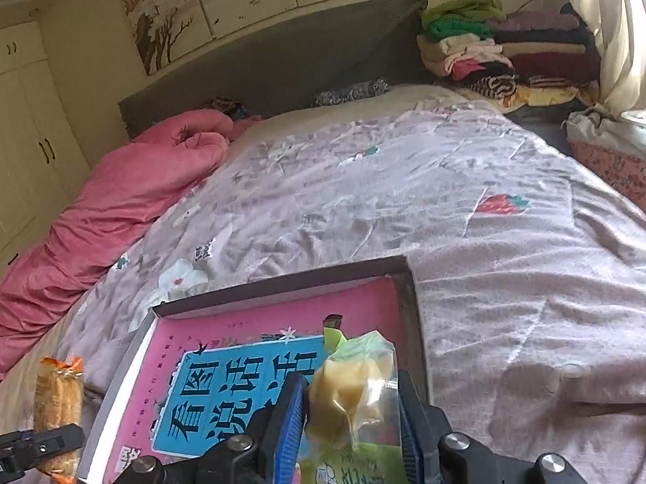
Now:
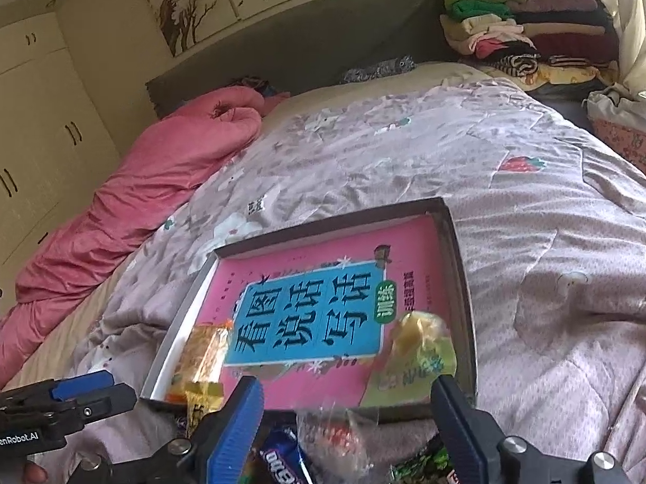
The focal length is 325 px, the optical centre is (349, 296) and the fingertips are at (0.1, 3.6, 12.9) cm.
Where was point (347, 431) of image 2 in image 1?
out of view
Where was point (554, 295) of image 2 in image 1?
[540, 390]
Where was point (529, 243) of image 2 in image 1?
[512, 316]
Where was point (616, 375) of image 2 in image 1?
out of view
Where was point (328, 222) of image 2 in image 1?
[273, 283]
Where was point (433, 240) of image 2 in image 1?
[393, 311]
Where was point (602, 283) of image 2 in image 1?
[601, 373]
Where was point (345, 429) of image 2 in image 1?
out of view
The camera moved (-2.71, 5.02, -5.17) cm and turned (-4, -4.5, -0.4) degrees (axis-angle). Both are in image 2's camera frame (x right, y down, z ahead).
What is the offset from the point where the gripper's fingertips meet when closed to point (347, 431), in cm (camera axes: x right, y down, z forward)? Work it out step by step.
Match in image 1: out of view, so can't triangulate
Depth by eye ≈ 18.1 cm
Right of the camera ≈ -0.1 cm
Down from the camera ≈ 8.0 cm
Offset = (right, down, depth) − fingertips = (-0.1, 8.0, 18.1) − (0.1, 3.6, 12.9) = (-0.2, 4.4, 5.2) cm
Between the fingers? no
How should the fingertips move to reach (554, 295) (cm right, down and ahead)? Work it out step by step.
Match in image 1: (540, 390)
Lens distortion: too large to triangulate
Depth by eye ≈ 22.3 cm
Right of the camera ≈ 16.4 cm
Down from the camera ≈ -0.1 cm
Offset = (right, down, depth) − fingertips = (16.4, -0.1, 22.3) − (0.1, 3.6, 12.9) = (16.3, -3.7, 9.4) cm
Between the fingers? no
